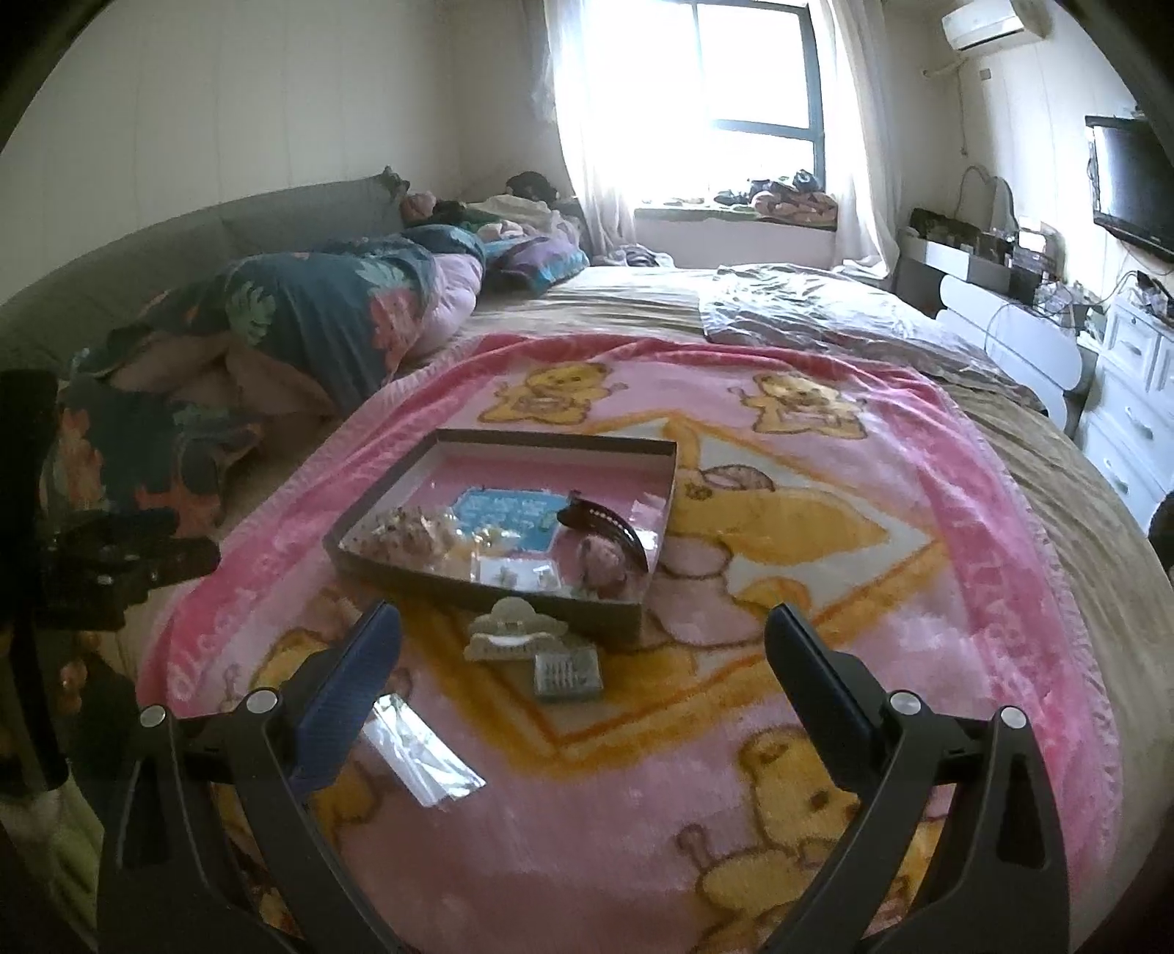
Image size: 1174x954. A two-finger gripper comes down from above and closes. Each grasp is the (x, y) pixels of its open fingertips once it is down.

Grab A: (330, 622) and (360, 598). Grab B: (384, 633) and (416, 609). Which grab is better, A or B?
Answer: A

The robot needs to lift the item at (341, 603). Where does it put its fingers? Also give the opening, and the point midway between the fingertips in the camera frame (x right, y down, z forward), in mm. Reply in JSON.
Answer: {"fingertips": [[330, 622], [360, 598]], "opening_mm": 36, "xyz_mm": [-204, 111, 340]}

